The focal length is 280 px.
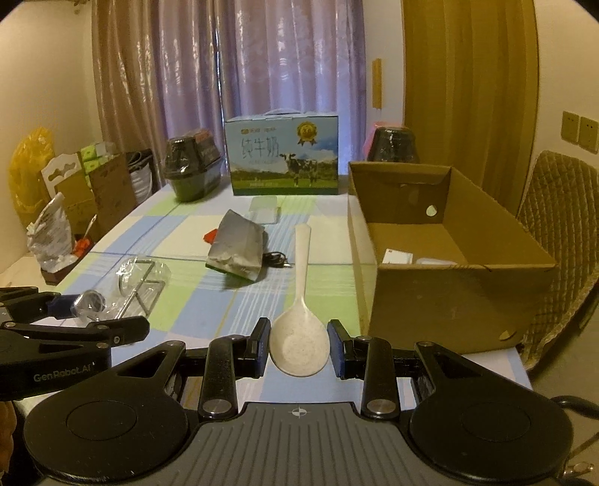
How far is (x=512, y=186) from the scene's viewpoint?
2.461 ft

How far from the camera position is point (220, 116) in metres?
1.436

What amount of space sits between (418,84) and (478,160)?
1.009 feet

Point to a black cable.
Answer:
[275,259]

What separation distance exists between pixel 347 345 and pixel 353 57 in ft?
5.205

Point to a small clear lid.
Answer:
(265,209)

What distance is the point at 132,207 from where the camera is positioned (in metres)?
1.390

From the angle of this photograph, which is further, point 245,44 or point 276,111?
point 245,44

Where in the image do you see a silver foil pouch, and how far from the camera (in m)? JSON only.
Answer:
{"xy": [238, 249], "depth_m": 0.417}

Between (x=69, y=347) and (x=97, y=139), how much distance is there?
7.182ft

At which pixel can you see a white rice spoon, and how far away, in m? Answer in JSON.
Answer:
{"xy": [300, 337], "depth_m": 0.143}

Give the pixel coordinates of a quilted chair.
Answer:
[562, 239]

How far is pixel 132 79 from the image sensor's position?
52.12 inches

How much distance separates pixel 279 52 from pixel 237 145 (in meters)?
1.056

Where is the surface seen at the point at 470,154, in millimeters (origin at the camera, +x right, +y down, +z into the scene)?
(537, -328, 717)

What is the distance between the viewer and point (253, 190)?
0.696 metres

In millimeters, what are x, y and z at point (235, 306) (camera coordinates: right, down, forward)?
(-87, 65, 379)

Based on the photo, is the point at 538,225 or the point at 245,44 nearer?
the point at 538,225

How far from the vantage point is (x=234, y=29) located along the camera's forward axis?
3.799 feet

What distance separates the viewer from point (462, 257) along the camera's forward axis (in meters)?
0.441

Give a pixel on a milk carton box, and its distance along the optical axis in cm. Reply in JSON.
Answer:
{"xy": [283, 157], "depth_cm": 63.8}

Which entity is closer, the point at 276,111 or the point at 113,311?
the point at 113,311

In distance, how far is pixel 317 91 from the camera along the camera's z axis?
134.1 centimetres
